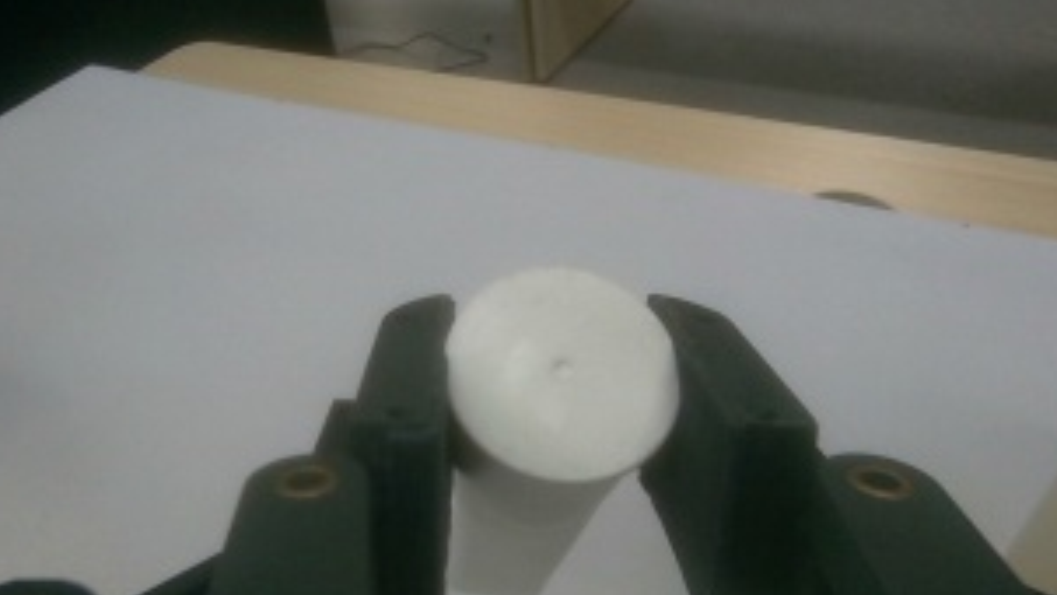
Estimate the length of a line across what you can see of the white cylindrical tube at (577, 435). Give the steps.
Real size ≈ 2.2 cm
Edge pixels: (463, 435), (663, 435)
Apparent size = 663 − 463 = 200 px
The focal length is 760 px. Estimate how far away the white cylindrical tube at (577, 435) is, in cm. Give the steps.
Distance = focal length × real size / apparent size = 760 × 2.2 / 200 = 8.4 cm
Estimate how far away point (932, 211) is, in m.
0.367
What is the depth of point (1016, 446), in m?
0.251
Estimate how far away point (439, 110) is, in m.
0.492
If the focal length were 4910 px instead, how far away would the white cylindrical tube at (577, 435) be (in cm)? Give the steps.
Distance = focal length × real size / apparent size = 4910 × 2.2 / 200 = 54.0 cm
